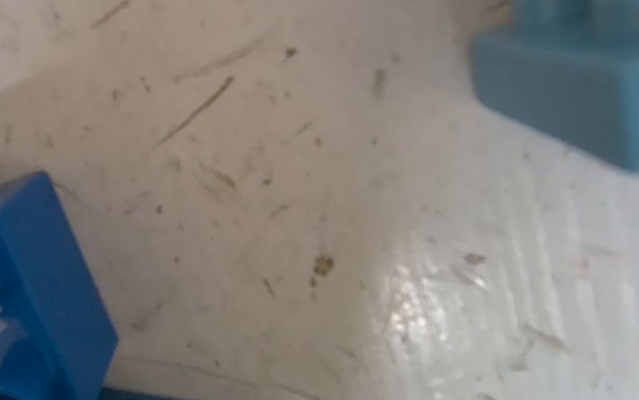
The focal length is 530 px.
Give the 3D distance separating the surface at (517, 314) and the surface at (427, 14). 4.9 centimeters
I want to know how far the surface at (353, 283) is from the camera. 9.5 centimeters
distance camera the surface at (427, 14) 8.3 centimeters
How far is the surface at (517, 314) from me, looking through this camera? 10.1 centimeters
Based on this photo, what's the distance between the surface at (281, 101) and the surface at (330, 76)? 0.8 centimeters
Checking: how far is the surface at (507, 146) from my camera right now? 9.1 centimeters
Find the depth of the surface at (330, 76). 8.4 centimeters
